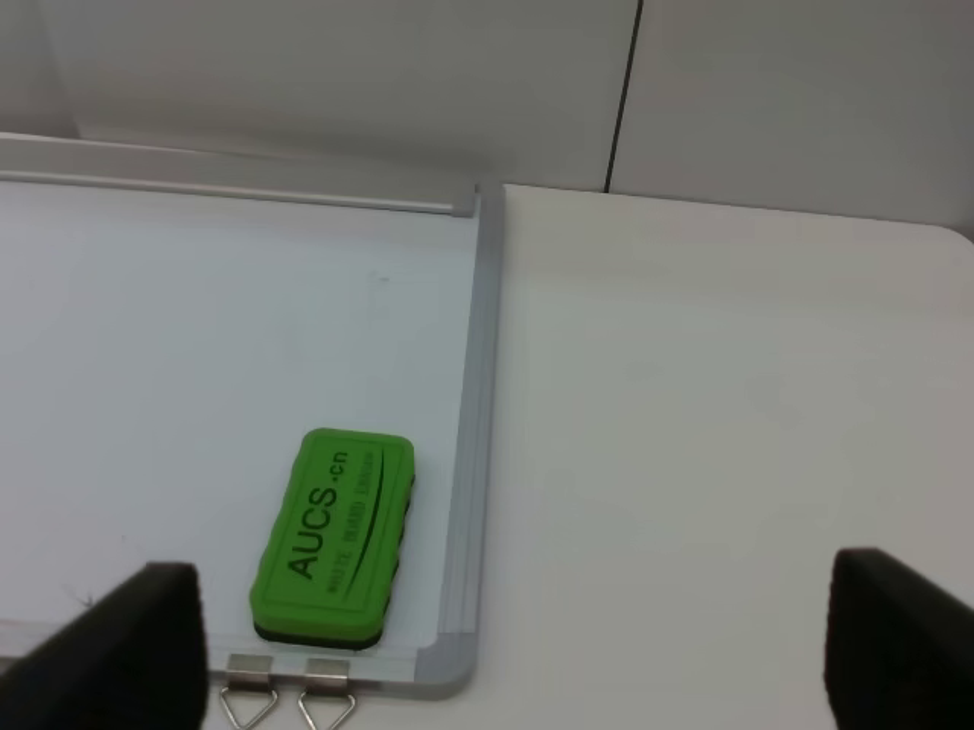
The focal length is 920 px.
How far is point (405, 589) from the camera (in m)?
0.44
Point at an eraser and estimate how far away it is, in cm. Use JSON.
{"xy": [335, 536], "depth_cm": 42.3}
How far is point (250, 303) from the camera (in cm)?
57.1
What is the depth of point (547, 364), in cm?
55.6
